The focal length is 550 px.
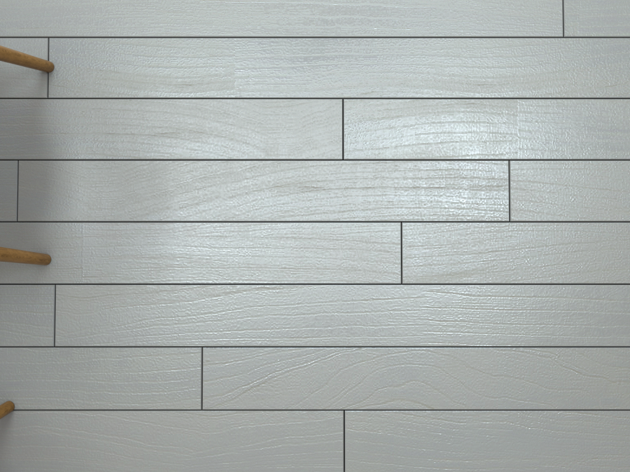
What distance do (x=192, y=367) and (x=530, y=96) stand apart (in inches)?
36.0

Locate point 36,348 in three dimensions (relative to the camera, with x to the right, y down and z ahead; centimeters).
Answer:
(-58, 27, 114)

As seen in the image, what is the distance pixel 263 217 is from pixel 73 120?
1.48 feet

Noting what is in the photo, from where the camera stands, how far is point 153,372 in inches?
44.8

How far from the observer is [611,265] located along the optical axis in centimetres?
114

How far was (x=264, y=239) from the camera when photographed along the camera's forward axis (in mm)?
1145

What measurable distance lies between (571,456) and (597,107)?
733mm

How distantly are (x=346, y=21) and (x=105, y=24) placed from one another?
51 centimetres

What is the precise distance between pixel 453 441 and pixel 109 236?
0.84m

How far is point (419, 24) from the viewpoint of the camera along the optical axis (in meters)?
1.16

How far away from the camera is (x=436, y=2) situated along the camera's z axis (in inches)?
45.7

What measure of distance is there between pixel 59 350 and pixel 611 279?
1165 millimetres

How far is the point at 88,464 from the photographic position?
1132 millimetres

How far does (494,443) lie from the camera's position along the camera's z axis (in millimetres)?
1134

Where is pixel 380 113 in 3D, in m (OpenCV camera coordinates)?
(0.14, -0.23, 1.15)

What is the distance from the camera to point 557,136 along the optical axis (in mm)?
1153

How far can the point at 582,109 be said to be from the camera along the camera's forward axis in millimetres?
1155

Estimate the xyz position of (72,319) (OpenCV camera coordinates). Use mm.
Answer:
(-507, 210, 1141)
